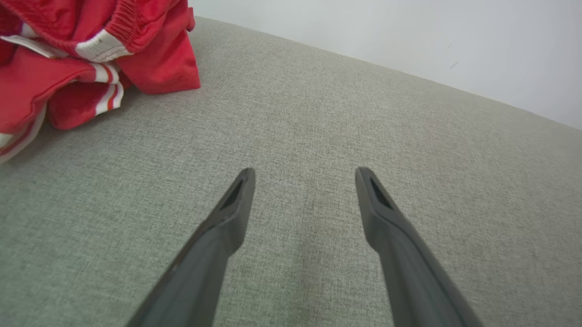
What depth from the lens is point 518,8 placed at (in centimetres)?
46.2

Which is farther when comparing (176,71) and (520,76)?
(520,76)

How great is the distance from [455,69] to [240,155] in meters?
0.58

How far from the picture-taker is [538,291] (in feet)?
0.51

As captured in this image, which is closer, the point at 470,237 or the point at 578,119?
the point at 470,237

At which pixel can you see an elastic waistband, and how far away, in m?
[126,13], 0.154 m

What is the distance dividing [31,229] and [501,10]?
74.0cm

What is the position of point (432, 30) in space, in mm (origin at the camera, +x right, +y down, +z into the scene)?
(297, -279, 511)

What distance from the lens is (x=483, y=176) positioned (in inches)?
8.66

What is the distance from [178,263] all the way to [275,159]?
0.420 feet

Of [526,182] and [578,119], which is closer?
[526,182]

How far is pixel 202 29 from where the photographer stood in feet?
1.11

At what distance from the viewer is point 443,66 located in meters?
0.55

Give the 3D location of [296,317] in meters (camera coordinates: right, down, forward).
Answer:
(0.003, 0.081, 0.128)

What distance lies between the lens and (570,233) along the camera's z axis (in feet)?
0.63

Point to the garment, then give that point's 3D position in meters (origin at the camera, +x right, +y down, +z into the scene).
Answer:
(49,34), at (-0.140, -0.075, 0.144)

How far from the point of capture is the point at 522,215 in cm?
19.6

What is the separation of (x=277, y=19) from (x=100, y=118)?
0.46 m

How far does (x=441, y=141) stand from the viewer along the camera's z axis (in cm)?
24.5
